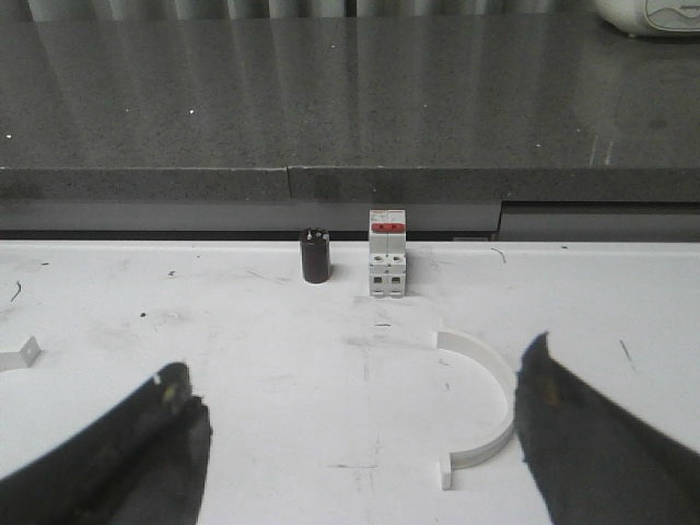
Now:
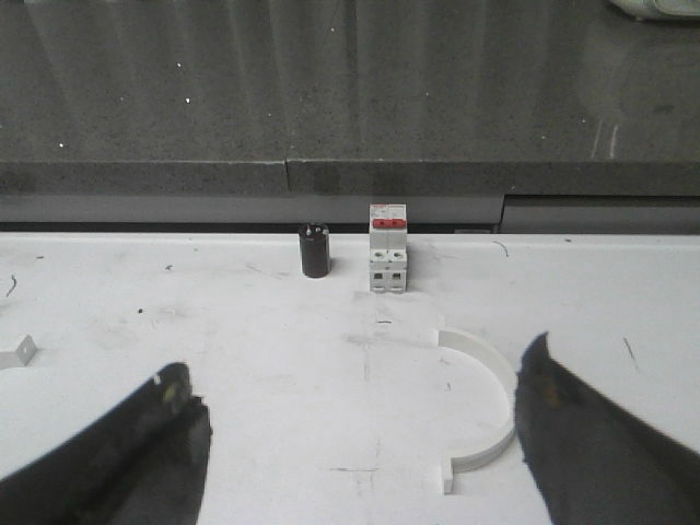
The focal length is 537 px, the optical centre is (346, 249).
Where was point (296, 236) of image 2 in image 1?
[297, 243]
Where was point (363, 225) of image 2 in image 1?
[363, 233]
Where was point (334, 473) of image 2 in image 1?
[333, 470]
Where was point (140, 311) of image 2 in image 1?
[143, 315]
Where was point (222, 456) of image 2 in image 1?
[223, 454]
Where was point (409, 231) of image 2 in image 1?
[408, 237]
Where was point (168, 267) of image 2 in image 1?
[171, 273]
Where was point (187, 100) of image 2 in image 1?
[191, 111]
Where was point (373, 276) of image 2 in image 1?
[373, 280]
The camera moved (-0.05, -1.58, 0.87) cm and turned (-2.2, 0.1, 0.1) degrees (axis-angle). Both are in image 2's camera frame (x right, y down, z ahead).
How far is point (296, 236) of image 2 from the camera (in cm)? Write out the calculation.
In image 1: (297, 243)
Lens distortion: small
With the camera's turn undone = (297, 243) rotated by (2.2, -0.1, -0.1) degrees = (296, 222)
Parallax in y = 222 - 236 = -14 px
Pixels from centre = 222 - 249 = -27 px
Depth = (focal length * move down - pixels from centre * move ahead) / parallax = (537 * (-1.58) - (-27) * 0.87) / (-14) = (-848.46 - (-23.49)) / (-14) = -824.97 / (-14) = 58.9 cm
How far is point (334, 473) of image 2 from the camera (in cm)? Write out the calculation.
In image 1: (333, 470)
Lens distortion: small
With the camera's turn undone = (333, 470) rotated by (2.2, -0.1, -0.1) degrees = (333, 446)
Parallax in y = 446 - 473 = -27 px
Pixels from centre = 446 - 249 = 197 px
Depth = (focal length * move down - pixels from centre * move ahead) / parallax = (537 * (-1.58) - 197 * 0.87) / (-27) = (-848.46 - 171.39) / (-27) = -1019.85 / (-27) = 37.8 cm
